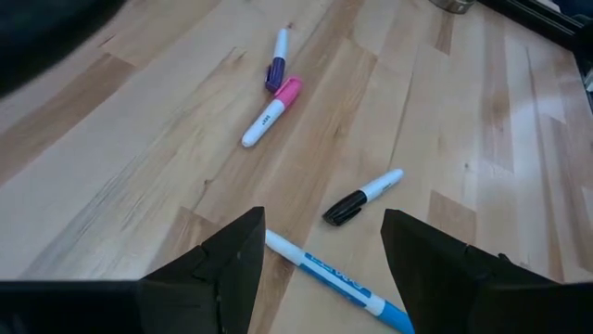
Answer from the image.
**Starting your eye at the blue marker at 382,309 in the image and moving it to the purple-capped marker at 274,77, does your gaze move left or right?**
left

**Which is nearer to bumping into the top border of the picture: the blue marker at 382,309 or the pink-capped marker at 284,96?**
the pink-capped marker

**In image pixels, stepping by dx = x of the purple-capped marker at 274,77 minus x of the blue marker at 382,309 moves you which way, right or left?**
left

